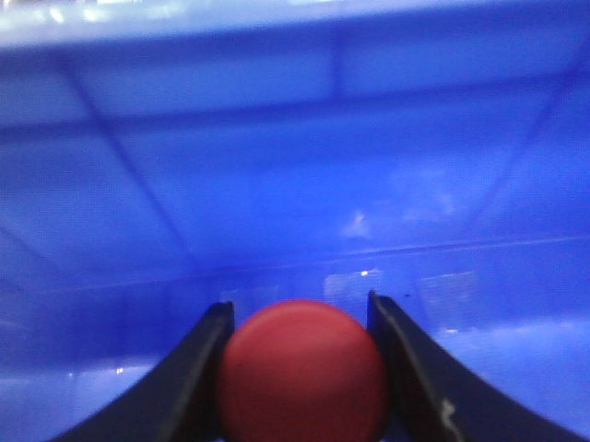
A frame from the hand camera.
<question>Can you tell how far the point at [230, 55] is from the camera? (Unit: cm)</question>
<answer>11.4 cm.</answer>
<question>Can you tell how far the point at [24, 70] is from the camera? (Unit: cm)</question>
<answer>11.3 cm.</answer>
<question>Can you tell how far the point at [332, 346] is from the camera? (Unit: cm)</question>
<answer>9.9 cm.</answer>
